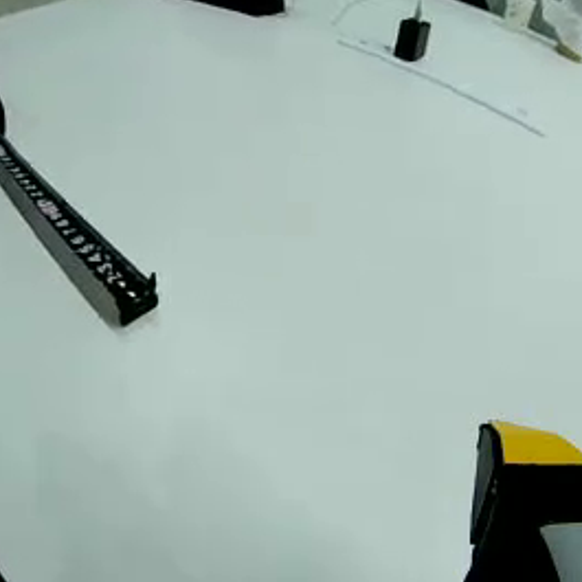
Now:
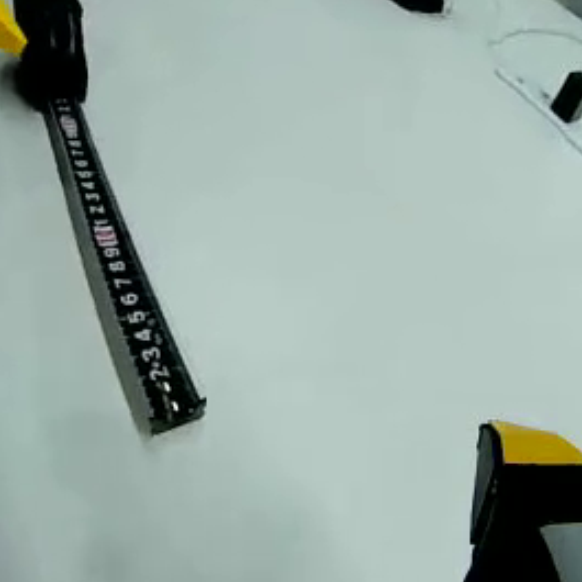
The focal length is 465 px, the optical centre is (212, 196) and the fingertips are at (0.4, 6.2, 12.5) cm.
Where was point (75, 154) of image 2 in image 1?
[13, 171]
